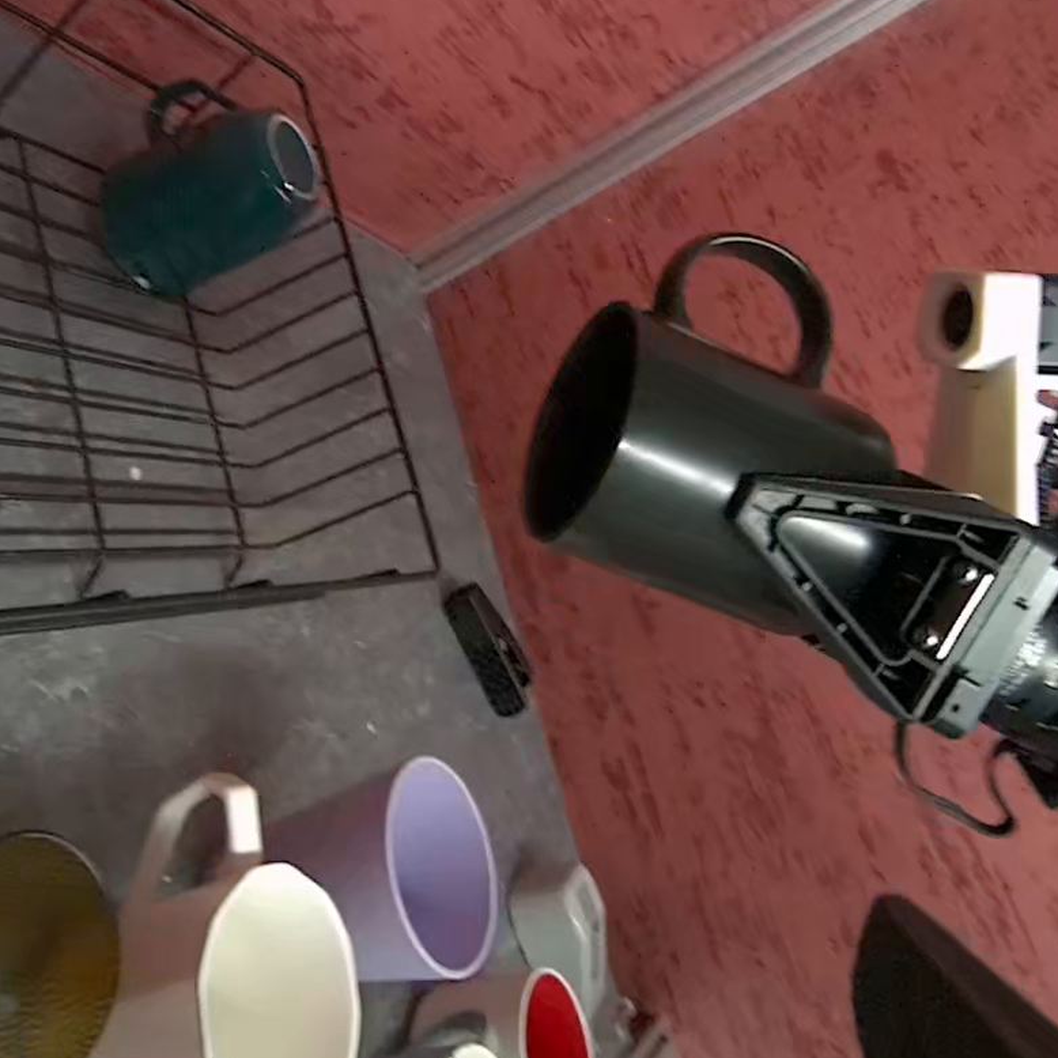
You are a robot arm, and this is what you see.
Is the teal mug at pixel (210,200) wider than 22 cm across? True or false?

false

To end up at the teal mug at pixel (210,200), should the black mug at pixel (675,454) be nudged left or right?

left

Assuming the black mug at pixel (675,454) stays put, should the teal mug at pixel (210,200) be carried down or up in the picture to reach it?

down

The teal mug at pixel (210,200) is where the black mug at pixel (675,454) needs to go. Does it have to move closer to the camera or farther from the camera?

farther

